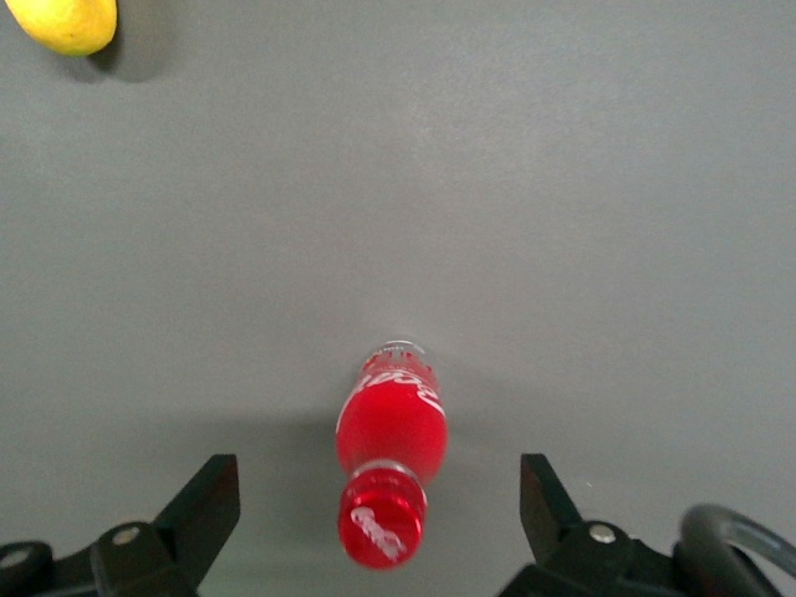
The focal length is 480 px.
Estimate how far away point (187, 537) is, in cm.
10.9
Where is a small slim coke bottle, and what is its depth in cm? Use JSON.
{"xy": [391, 423], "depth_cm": 19.1}
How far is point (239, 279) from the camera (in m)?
0.33
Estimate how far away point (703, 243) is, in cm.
32.5
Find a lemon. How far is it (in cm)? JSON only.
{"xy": [76, 27], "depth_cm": 27.6}
